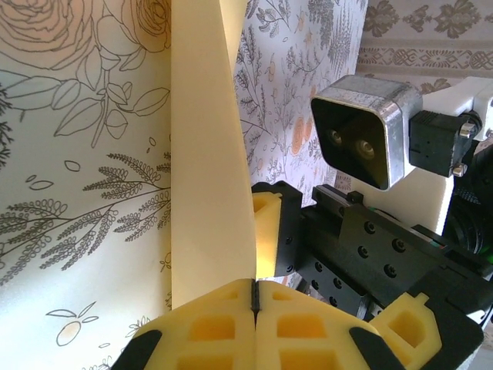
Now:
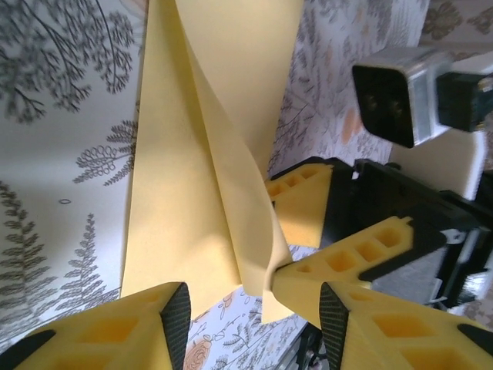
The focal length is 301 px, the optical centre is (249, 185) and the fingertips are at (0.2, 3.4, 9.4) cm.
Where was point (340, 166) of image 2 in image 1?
[289, 194]
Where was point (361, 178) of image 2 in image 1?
[318, 207]
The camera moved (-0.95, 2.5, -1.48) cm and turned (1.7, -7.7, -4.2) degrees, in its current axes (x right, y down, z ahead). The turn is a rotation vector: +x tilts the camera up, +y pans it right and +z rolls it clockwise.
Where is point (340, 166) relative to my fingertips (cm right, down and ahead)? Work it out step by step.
Match in image 1: (289, 194)
Lens distortion: small
With the camera's turn undone = (289, 194) rotated by (-1.7, 7.7, 4.2) degrees = (330, 208)
Disparity in y = 208 − 166 = 42 px
Pixels from centre = 208 − 185 = 23 px
Depth = (focal length × move down − pixels from centre × move ahead) / disparity = (301 × 2.5 − 23 × (-1.48)) / 42 = (752.5 − (-34.04)) / 42 = 786.54 / 42 = 18.7 cm
Right of the camera = (x − centre x) × depth / focal length = (340 − 249) × 18.7 / 301 = 5.7 cm
Down from the camera = (y − centre y) × depth / focal length = (166 − 185) × 18.7 / 301 = -1.2 cm
From the fingertips = (right, down, depth) − fingertips = (5.7, -1.2, 18.7) − (0.2, 3.4, 9.4) = (5.5, -4.6, 9.3) cm
Between the fingers? no
